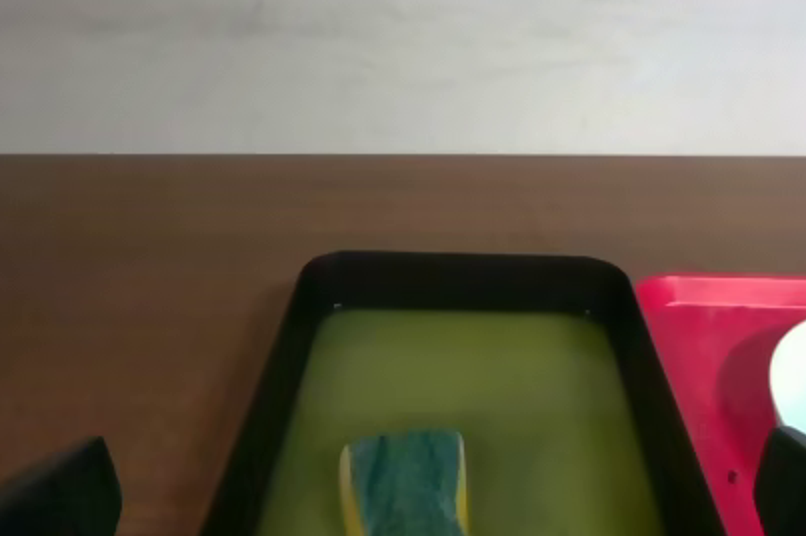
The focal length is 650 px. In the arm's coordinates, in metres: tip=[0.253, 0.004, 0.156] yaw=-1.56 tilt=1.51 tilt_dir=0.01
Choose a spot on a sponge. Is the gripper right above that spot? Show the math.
Sponge: at (403, 469)
Where the gripper would land: below the image
Gap right in the image ≈ -0.014 m
Gap up in the image ≈ 0.122 m
Image right, in the arm's axes = (cos(yaw), sin(yaw)) = (cos(-1.56), sin(-1.56)) = (0.011, -1.000)
Image up, in the arm's axes = (-sin(yaw), cos(yaw)) = (1.000, 0.011)
Move = gap right * image right + gap up * image up = -0.014 * (0.011, -1.000) + 0.122 * (1.000, 0.011) = (0.122, 0.015) m
Goal = tip + move = (0.253, 0.004) + (0.122, 0.015) = (0.375, 0.019) m
Distance to move = sqrt(0.122^2 + 0.015^2) = 0.123 m
Lined up (within 0.02 m)? 0.123 >= 0.02, so no
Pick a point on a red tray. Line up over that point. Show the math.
Red tray: at (717, 317)
Where the gripper would land: below the image
Gap right in the image ≈ 0.174 m
Gap up in the image ≈ 0.261 m
Image right, in the arm's axes = (cos(yaw), sin(yaw)) = (cos(-1.56), sin(-1.56)) = (0.011, -1.000)
Image up, in the arm's axes = (-sin(yaw), cos(yaw)) = (1.000, 0.011)
Move = gap right * image right + gap up * image up = 0.174 * (0.011, -1.000) + 0.261 * (1.000, 0.011) = (0.263, -0.171) m
Goal = tip + move = (0.253, 0.004) + (0.263, -0.171) = (0.516, -0.167) m
Distance to move = sqrt(0.263^2 + (-0.171)^2) = 0.314 m
Lined up already (within 0.02 m)? 0.314 >= 0.02, so no
